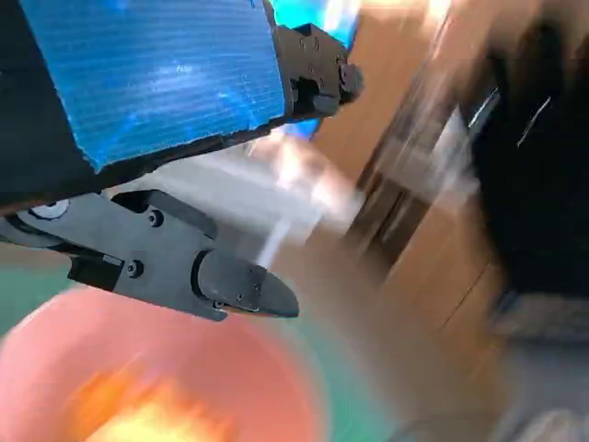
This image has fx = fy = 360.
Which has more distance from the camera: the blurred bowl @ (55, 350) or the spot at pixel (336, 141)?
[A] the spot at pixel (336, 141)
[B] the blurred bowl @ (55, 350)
A
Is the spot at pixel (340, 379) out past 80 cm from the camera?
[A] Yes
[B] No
B
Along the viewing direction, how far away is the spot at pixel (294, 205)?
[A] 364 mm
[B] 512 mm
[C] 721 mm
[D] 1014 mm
D
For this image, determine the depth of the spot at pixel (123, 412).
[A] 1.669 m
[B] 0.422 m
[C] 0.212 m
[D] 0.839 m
C
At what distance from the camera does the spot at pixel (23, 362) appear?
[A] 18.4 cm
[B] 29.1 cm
A
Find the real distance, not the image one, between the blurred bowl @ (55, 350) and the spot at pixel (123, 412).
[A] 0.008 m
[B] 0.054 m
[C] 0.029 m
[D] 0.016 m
B
